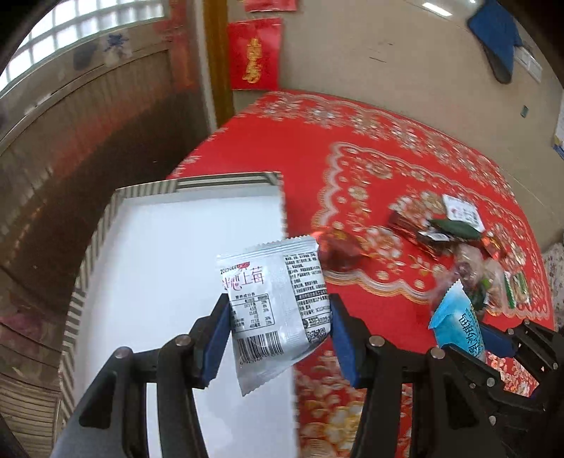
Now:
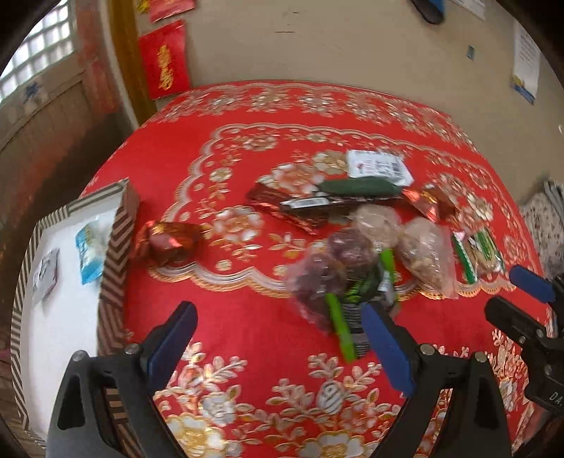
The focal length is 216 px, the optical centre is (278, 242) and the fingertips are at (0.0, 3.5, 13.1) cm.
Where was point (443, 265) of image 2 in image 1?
[503, 292]
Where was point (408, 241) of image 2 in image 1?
[487, 274]
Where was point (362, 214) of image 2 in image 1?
[464, 250]
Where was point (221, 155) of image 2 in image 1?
[351, 173]
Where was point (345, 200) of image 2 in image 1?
[454, 238]
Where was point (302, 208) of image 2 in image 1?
[438, 240]
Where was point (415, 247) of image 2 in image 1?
[491, 278]
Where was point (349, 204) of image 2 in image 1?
[455, 242]
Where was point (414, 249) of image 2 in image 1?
[491, 279]
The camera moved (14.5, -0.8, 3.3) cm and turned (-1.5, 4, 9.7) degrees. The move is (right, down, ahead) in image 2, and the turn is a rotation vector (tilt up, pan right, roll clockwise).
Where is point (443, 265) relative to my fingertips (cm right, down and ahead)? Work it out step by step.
Match in image 1: (503, 292)
Lens distortion: too large to triangulate
Depth by eye ≈ 14.5 cm
Right of the camera ≈ 14.1 cm
Down from the camera ≈ 1.9 cm
Offset = (right, down, depth) − fingertips = (14.1, 1.9, 14.5) − (0.0, 3.5, 13.1) = (14.1, -1.6, 1.4) cm
Between the fingers? no
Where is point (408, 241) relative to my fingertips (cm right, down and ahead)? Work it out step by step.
Match in image 1: (487, 274)
Lens distortion: too large to triangulate
Depth by eye ≈ 15.8 cm
Right of the camera ≈ 10.9 cm
Down from the camera ≈ -0.1 cm
Offset = (right, down, depth) − fingertips = (10.9, -0.1, 15.8) − (0.0, 3.5, 13.1) = (10.9, -3.6, 2.7) cm
Between the fingers? no
